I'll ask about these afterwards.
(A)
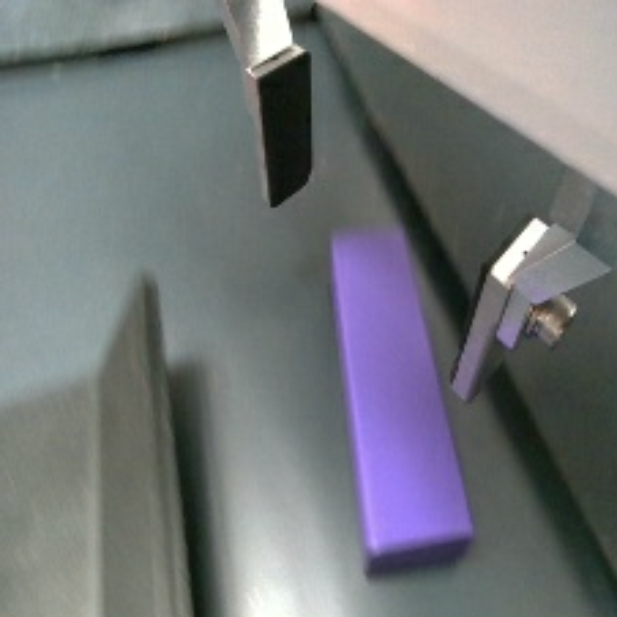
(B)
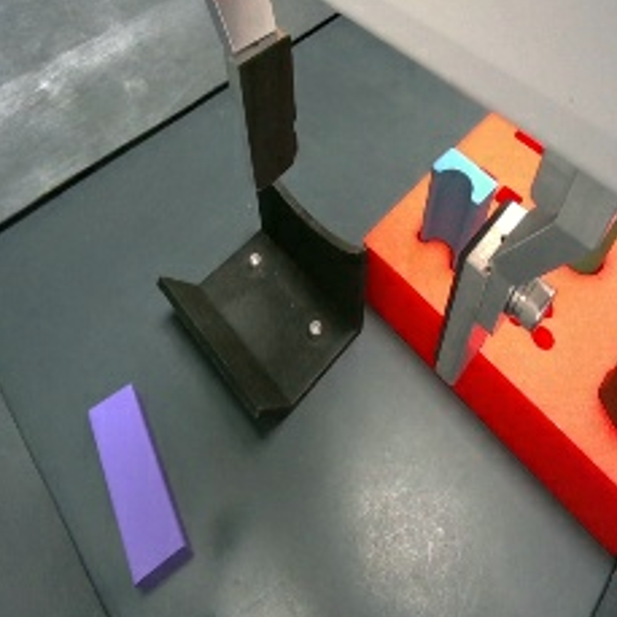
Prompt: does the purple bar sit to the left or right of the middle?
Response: Left.

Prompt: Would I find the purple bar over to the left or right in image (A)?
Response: Right.

